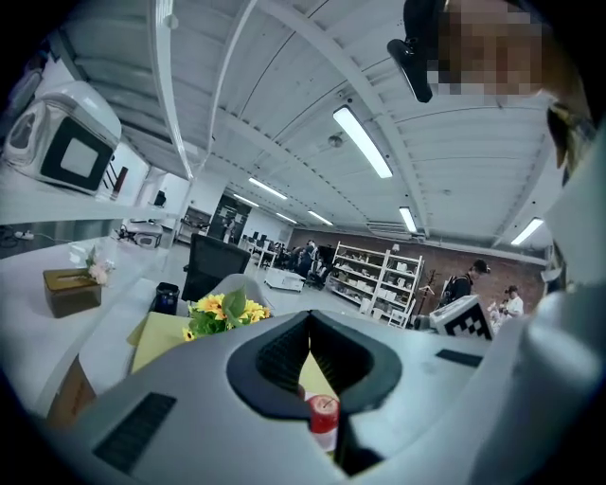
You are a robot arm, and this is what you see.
Q1. Need depth of the surface at [225, 315] from the camera. No need to be exact.
A1. roughly 0.3 m

Q2. Say which is nearer to the lens: the surface at [253, 204] or the surface at [192, 291].
A2. the surface at [192, 291]

Q3. Which has more distance from the camera: the surface at [247, 116] or the surface at [421, 252]?
A3. the surface at [421, 252]

